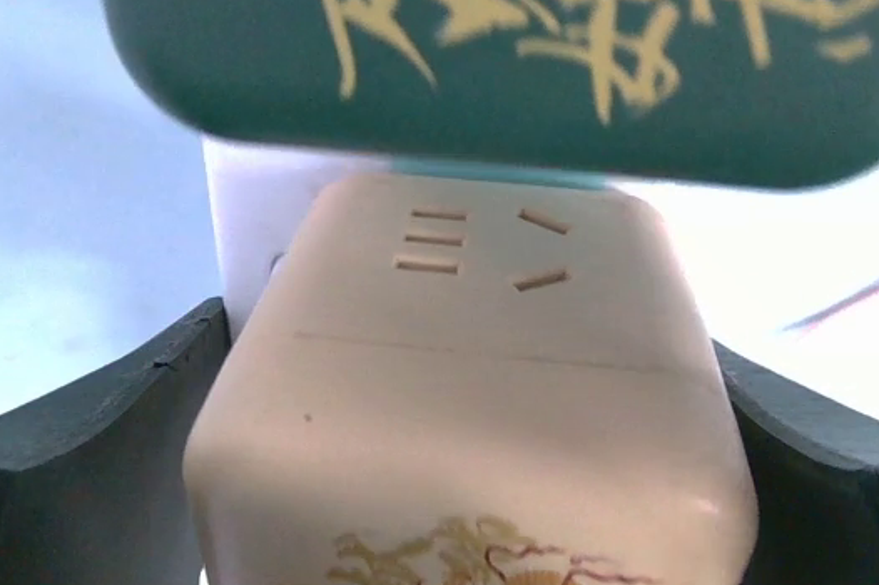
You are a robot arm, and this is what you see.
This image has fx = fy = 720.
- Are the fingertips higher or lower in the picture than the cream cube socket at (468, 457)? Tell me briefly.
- The fingertips are higher in the picture.
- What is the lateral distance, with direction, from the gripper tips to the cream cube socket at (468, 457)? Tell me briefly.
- 0.004 meters right or so.
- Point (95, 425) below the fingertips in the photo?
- Yes.
